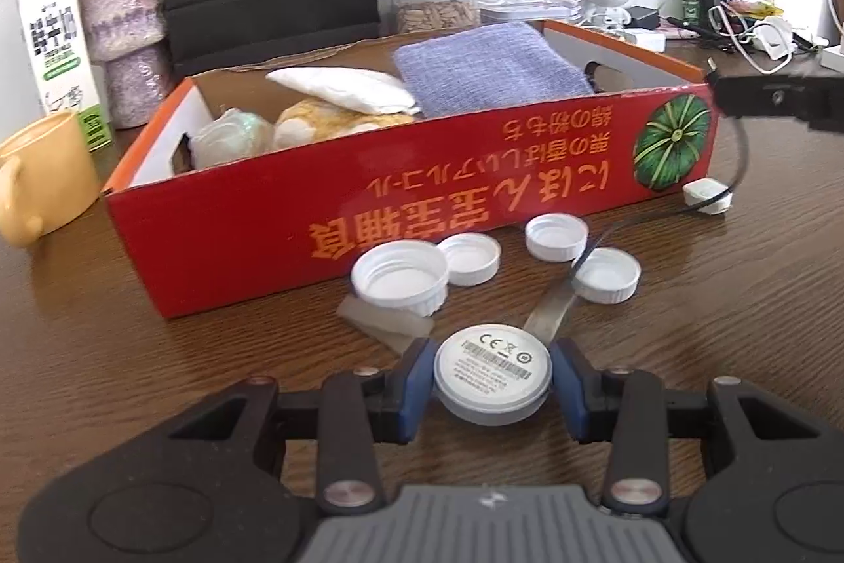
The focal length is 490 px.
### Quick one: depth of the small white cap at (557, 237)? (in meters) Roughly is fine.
around 0.24 m

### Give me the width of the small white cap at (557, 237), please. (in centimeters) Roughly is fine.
around 3 cm

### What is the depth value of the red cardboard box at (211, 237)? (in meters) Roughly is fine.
around 0.18 m

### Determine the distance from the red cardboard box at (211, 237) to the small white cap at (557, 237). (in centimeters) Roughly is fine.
around 16 cm

